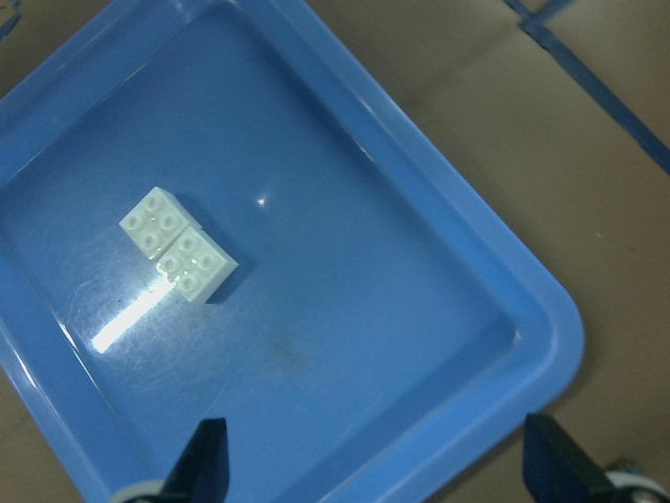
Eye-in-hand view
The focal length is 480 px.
Question: Farther one, the surface at <423, 203> or the surface at <72, 310>?
A: the surface at <423, 203> B: the surface at <72, 310>
Answer: B: the surface at <72, 310>

Question: How far would I have to move to get from the surface at <401, 416> to the surface at <166, 364> in a straight line?
A: 20 inches B: 36 inches C: 6 inches D: 11 inches
Answer: C: 6 inches

Question: Given 30 inches, is the surface at <166, 364> nearer the camera than that?
A: No B: Yes
Answer: B: Yes

